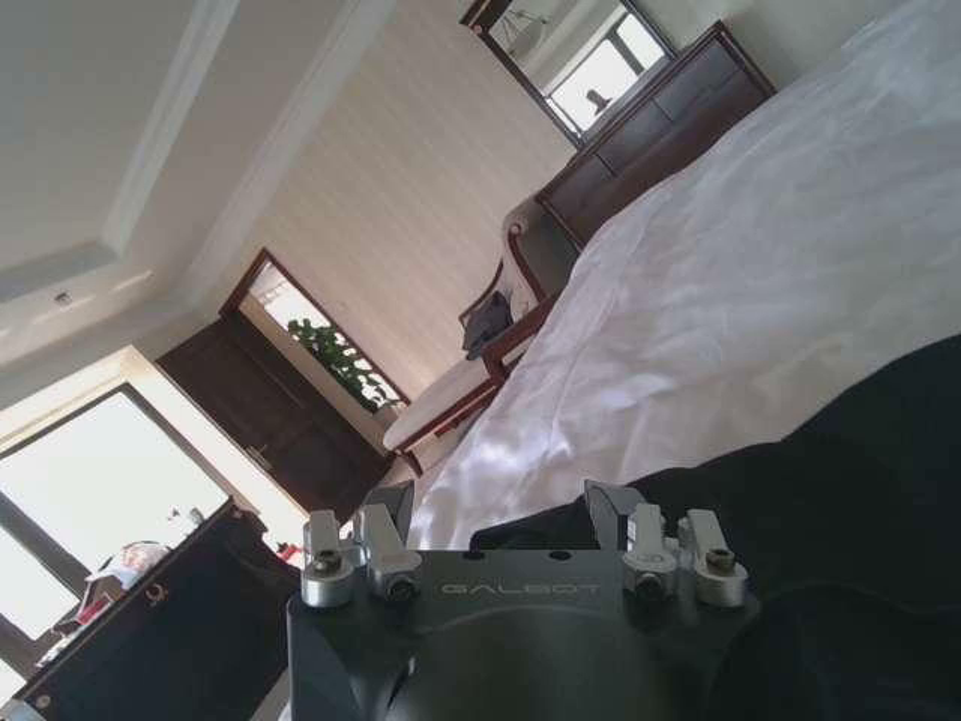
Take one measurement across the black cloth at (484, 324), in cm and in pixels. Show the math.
Actual size ≈ 40.4 cm
Edges: (463, 347), (507, 302)
Size in pixels = sqrt((507 - 463)^2 + (347 - 302)^2) = 63 px
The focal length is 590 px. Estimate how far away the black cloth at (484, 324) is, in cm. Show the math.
Depth = focal length * actual size / size in pixels = 590 * 40.4 / 63 = 378.3 cm
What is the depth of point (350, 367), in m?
5.327
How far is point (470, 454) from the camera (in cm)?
75.5
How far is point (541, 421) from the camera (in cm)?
61.2
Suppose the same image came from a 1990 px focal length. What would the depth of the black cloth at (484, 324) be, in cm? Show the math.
Depth = focal length * actual size / size in pixels = 1990 * 40.4 / 63 = 1276.1 cm
